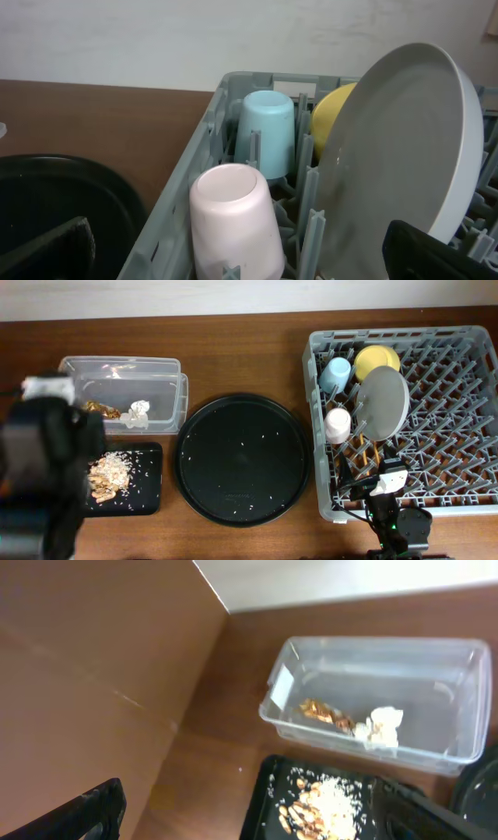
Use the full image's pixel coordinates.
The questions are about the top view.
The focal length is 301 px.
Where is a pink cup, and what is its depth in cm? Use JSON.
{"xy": [232, 222], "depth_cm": 19.8}
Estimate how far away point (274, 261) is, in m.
0.226
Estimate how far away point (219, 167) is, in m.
0.231
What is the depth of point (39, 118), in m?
0.538
